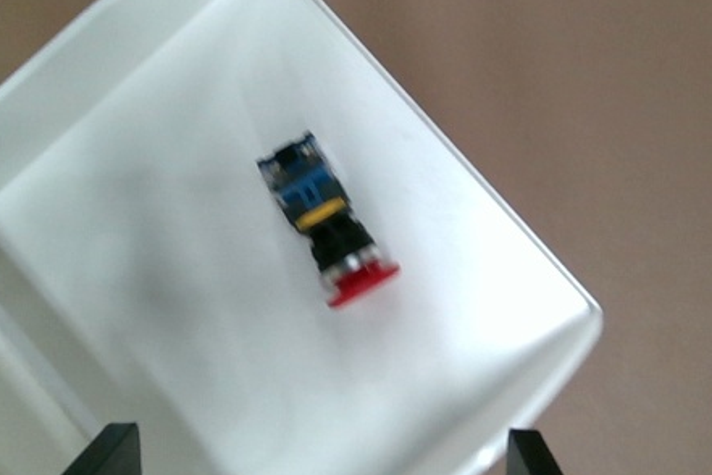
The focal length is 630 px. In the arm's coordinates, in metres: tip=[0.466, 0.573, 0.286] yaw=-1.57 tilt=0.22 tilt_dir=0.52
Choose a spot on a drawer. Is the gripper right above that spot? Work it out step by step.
Drawer: at (142, 248)
Spot straight below the gripper: (378, 360)
Offset right in the image ~ -0.123 m
Offset up in the image ~ 0.057 m
Image right, in the arm's axes = (cos(yaw), sin(yaw)) = (cos(-1.57), sin(-1.57)) = (0.001, -1.000)
Image up, in the arm's axes = (-sin(yaw), cos(yaw)) = (1.000, 0.001)
Move = offset right * image right + offset up * image up = -0.123 * (0.001, -1.000) + 0.057 * (1.000, 0.001) = (0.057, 0.123) m
Target = tip + move = (0.466, 0.573) + (0.057, 0.123) = (0.523, 0.696) m
Length of the move = sqrt(0.057**2 + 0.123**2) = 0.136 m
Lined up (within 0.02 m)? 0.136 >= 0.02, so no
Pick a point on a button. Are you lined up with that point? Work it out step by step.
Button: at (331, 228)
Spot straight below the gripper: (378, 360)
Offset right in the image ~ -0.018 m
Offset up in the image ~ 0.063 m
Image right, in the arm's axes = (cos(yaw), sin(yaw)) = (cos(-1.57), sin(-1.57)) = (0.001, -1.000)
Image up, in the arm's axes = (-sin(yaw), cos(yaw)) = (1.000, 0.001)
Move = offset right * image right + offset up * image up = -0.018 * (0.001, -1.000) + 0.063 * (1.000, 0.001) = (0.063, 0.018) m
Target = tip + move = (0.466, 0.573) + (0.063, 0.018) = (0.529, 0.591) m
Length of the move = sqrt(0.063**2 + 0.018**2) = 0.066 m
Lined up (within 0.02 m)? 0.066 >= 0.02, so no
